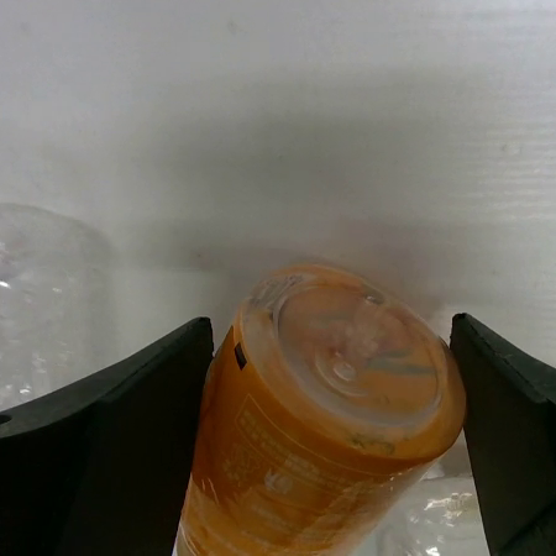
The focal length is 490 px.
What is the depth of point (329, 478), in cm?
10.2
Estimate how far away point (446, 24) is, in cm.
12.9
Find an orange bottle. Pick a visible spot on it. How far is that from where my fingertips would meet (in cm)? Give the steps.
Where the fingertips would meet: at (333, 326), depth ≈ 14.9 cm
Orange bottle: at (332, 395), depth ≈ 10.7 cm
Forward = object depth − fingertip depth = 10.7 − 14.9 = -4.2 cm
Right of the fingertips ≈ 0.1 cm
Down from the fingertips ≈ 1.0 cm
Distance = √(forward² + right² + down²) = √((-4.2)² + 0.1² + 1.0²) = 4.3 cm
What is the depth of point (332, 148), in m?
0.15
